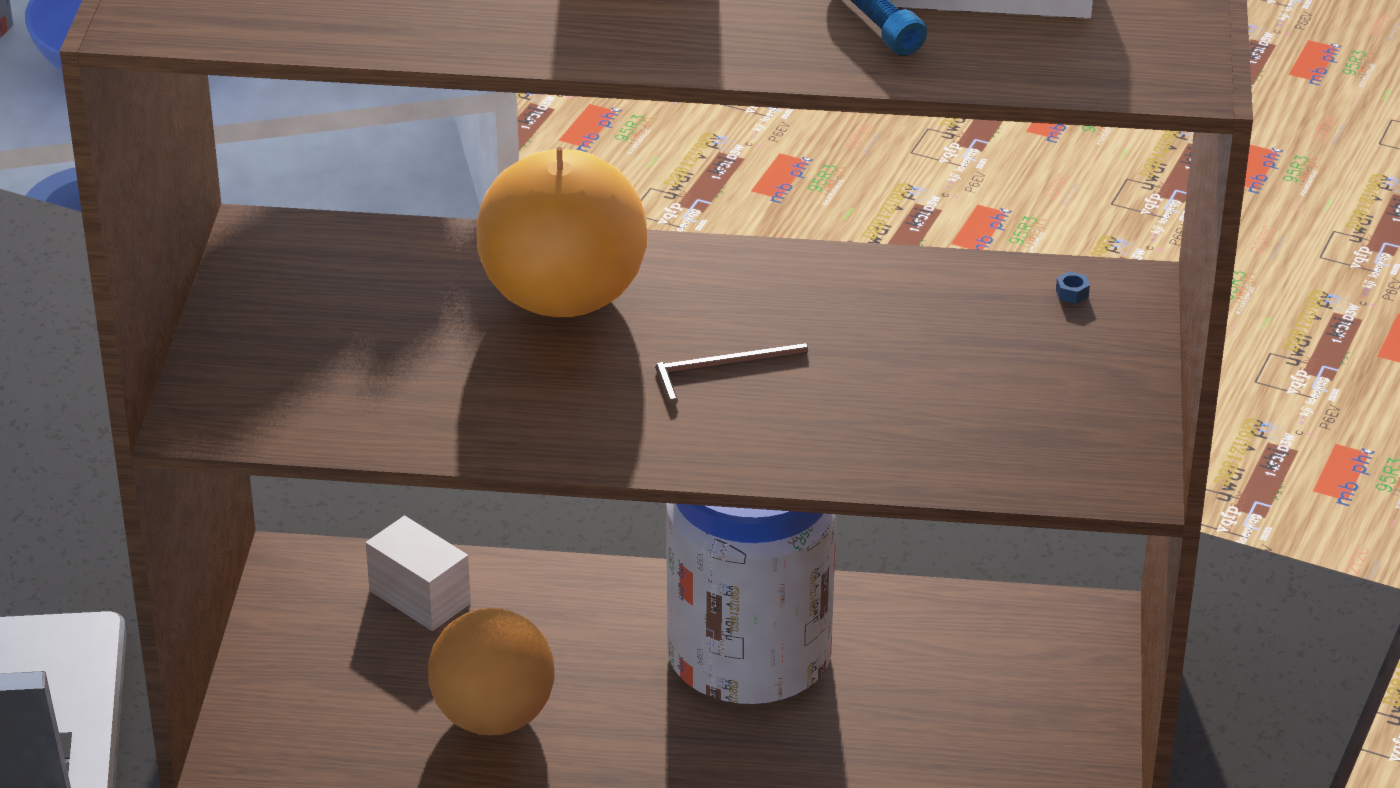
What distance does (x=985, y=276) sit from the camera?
1.467 metres

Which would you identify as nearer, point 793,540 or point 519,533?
point 793,540

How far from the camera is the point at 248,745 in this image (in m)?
1.515

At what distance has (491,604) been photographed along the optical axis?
158.8cm

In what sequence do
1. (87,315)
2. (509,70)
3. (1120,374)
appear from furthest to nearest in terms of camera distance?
(87,315) > (1120,374) > (509,70)

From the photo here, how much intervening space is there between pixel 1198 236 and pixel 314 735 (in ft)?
1.511

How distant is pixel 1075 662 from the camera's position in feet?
5.113

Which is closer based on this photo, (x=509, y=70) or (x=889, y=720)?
(x=509, y=70)

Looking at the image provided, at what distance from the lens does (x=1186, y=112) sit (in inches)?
48.06

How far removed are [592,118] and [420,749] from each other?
2012 millimetres

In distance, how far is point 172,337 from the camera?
56.28 inches

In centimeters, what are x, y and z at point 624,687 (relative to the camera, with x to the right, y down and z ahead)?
(-3.5, 13.4, 154.5)

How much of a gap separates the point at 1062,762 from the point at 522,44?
0.450 m

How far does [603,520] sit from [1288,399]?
159.0 centimetres

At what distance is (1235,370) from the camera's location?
3.154 meters

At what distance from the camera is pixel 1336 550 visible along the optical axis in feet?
9.699

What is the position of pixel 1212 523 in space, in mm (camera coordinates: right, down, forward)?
(453, 114, 2984)
